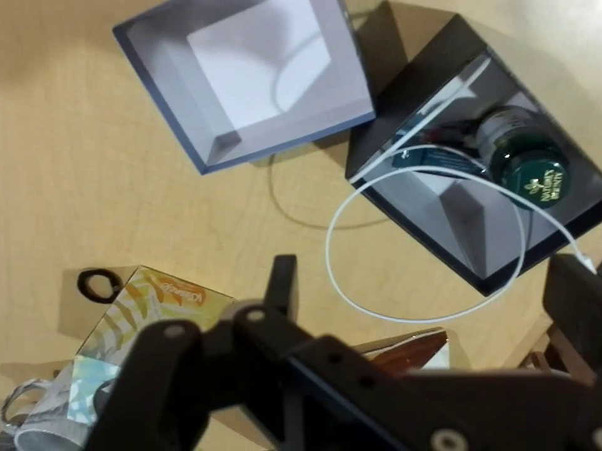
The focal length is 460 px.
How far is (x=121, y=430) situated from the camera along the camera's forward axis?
8.2 cm

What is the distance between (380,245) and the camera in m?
0.471

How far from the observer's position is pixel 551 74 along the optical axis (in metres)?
0.358

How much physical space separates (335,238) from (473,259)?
0.144m

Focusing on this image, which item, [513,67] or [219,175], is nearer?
[513,67]

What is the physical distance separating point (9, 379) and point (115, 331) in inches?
14.52

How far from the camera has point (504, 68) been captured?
261 mm

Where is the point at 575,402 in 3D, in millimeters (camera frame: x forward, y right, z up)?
(83, 52, -34)

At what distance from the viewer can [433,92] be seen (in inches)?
10.83

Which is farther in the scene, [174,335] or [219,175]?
[219,175]

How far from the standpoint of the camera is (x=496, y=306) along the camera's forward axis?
1.625ft

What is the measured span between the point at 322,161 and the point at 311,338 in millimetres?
338

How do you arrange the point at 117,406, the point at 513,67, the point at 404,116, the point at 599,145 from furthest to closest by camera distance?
the point at 599,145 > the point at 513,67 > the point at 404,116 > the point at 117,406

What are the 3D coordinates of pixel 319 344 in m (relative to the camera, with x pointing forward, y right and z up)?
(0.095, 0.004, -0.025)

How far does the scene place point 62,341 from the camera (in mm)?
634

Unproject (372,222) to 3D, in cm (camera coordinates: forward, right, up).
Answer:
(45.6, 7.2, 0.3)

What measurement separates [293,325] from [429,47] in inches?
11.85

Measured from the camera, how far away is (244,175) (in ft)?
1.472

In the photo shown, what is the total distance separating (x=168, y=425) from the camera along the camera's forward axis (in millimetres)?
83

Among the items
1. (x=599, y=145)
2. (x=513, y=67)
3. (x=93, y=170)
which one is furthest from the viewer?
(x=93, y=170)

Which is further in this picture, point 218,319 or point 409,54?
point 218,319

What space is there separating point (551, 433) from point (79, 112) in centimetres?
46.0

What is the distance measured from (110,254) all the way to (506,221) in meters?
0.418
